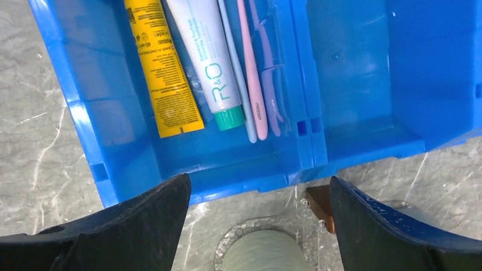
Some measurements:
Measure the sideways offset of the pale pink toothbrush at (253, 78) from the jaws. [cm]
Answer: Left: 1.3 centimeters.
how much to nudge the hand left or right for the green mug at (266, 270)
[cm]
Answer: Right: 0.2 centimeters.
Could you work out how far sideways the hand has to go to line up with the teal cap at (230, 118)?
[A] right: 3.4 centimeters
[B] left: 3.4 centimeters
Answer: [B] left: 3.4 centimeters
For alignment with the blue bin at (387, 70), would you move the gripper left or right?
[A] right
[B] left
Answer: [A] right
how far till the fingertips are even with the yellow toothpaste at (178, 115)
[A] 6.0 centimeters
[B] 3.1 centimeters
[C] 23.5 centimeters
[D] 11.9 centimeters
Answer: [D] 11.9 centimeters
how much do we shift the wrist sideways to center the fingers on the yellow toothpaste at (178, 115)
[A] left: 8.8 centimeters
[B] right: 8.8 centimeters
Answer: [A] left: 8.8 centimeters
